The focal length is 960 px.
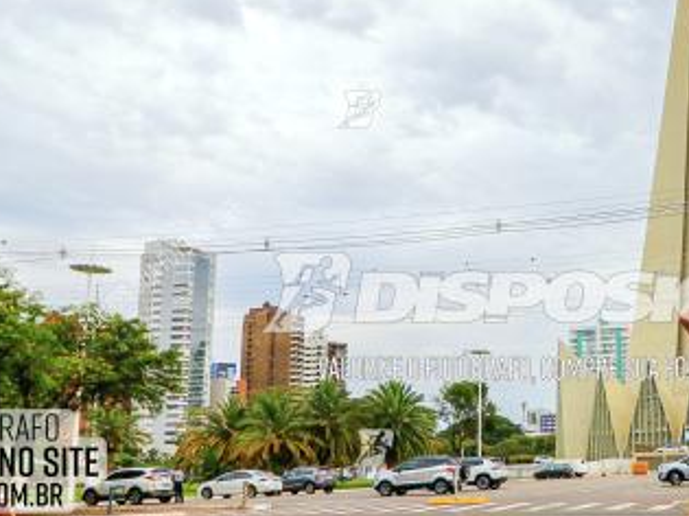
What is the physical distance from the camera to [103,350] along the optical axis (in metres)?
42.7

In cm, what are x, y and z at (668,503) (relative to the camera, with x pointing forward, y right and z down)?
(2306, 823, 633)

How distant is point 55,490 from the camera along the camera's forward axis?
34.4 ft

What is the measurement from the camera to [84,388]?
138 feet

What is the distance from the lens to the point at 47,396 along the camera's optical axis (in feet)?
109

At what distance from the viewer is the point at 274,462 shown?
6081 cm

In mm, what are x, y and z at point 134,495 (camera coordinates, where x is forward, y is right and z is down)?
(41888, -8235, 9891)

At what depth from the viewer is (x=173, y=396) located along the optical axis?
47341mm

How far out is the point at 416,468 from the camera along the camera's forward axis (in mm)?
43250

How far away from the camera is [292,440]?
61.2 metres

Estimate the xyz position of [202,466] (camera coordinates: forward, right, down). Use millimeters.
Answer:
(63210, -8444, 13310)

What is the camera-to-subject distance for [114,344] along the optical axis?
42.9 meters
